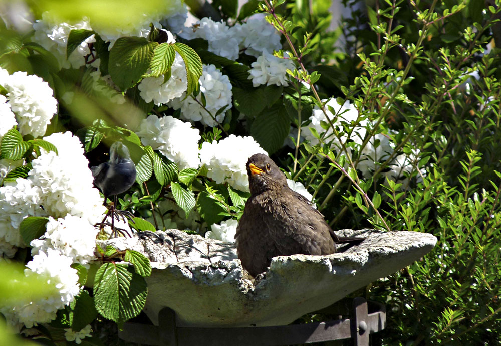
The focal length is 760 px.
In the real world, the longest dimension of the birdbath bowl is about 40.6cm.
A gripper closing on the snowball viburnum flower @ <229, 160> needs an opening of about 9.2cm.
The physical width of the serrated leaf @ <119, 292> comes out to 6.6cm.
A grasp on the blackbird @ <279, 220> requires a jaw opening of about 11.8cm.
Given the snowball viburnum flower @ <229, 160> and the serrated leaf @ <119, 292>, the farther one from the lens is the snowball viburnum flower.
